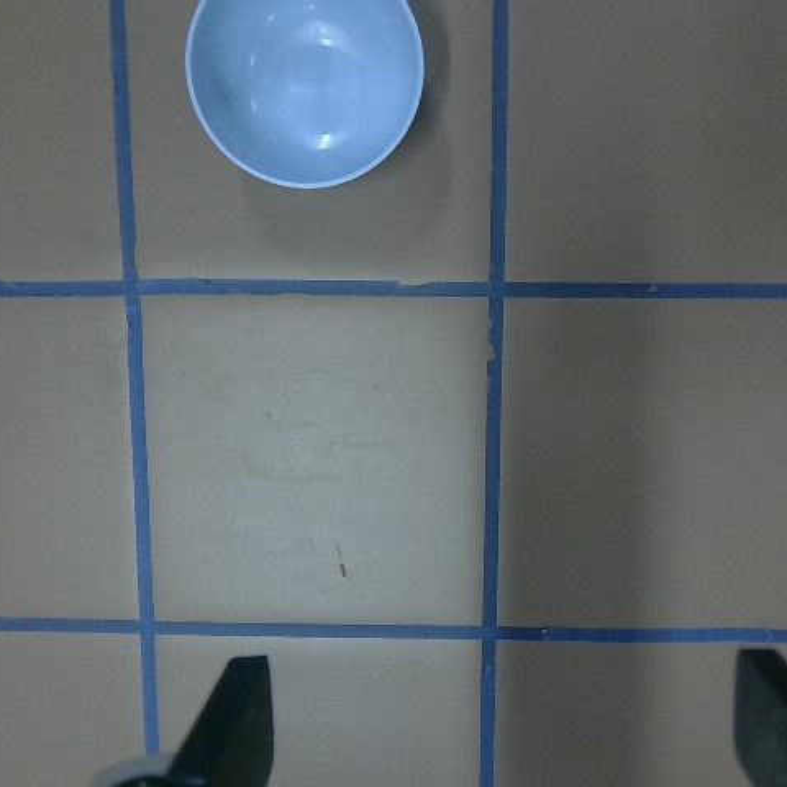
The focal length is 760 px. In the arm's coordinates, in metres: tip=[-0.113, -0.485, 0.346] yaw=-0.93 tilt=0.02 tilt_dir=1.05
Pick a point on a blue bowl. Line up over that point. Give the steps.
Blue bowl: at (305, 86)
Spot straight below the gripper: (464, 429)
Error right in the picture ≈ -0.096 m
Error up in the picture ≈ 0.223 m
Picture right, in the arm's axes = (cos(yaw), sin(yaw)) = (cos(-0.93), sin(-0.93)) = (0.598, -0.802)
Picture up, in the arm's axes = (-sin(yaw), cos(yaw)) = (0.802, 0.598)
Move = error right × picture right + error up × picture up = -0.096 × (0.598, -0.802) + 0.223 × (0.802, 0.598) = (0.121, 0.210) m
Target = tip + move = (-0.113, -0.485) + (0.121, 0.210) = (0.008, -0.275) m
Distance to move = √(0.121² + 0.210²) = 0.242 m
Lined up before the move (within 0.02 m)? 0.242 ≥ 0.02, so no
